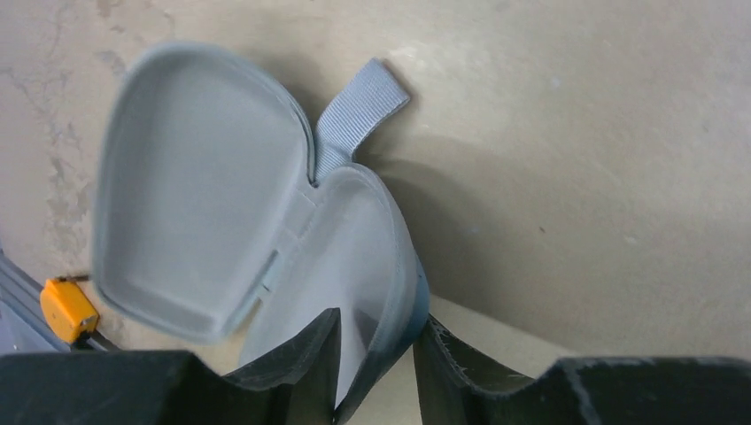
How far ahead of your fingertips is the grey strap, counting only the way the gripper faces? (Unit: cm) No need to be exact. Return JSON.

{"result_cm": 5}

So if I just push forward from here, do I pass within 4 cm of the grey strap? Return JSON.

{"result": false}

